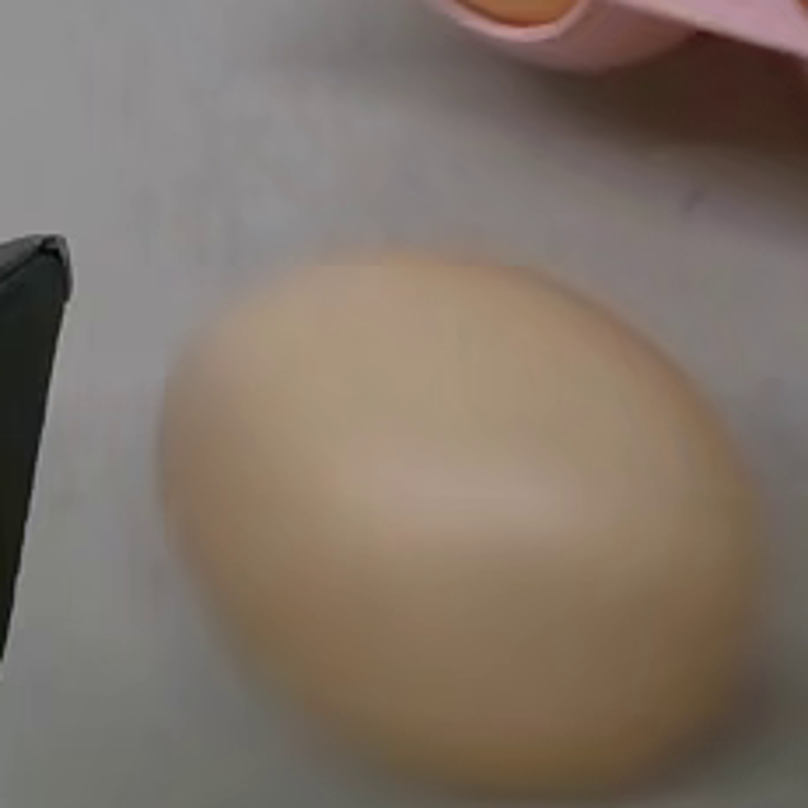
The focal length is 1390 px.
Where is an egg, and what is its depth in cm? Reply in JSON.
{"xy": [463, 508], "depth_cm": 9.6}
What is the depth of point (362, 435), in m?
0.101
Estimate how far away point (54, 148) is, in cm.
15.5
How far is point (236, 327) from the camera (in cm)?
11.2
